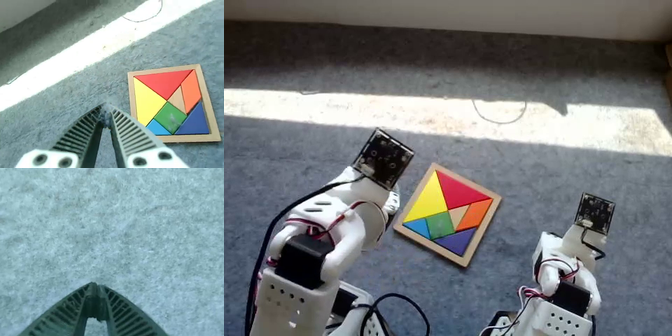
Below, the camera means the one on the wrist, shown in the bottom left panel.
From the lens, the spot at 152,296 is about 5.6 inches away.
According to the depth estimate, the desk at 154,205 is 6.1 inches from the camera.
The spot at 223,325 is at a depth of 5.5 inches.
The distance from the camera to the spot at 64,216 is 6.0 inches.
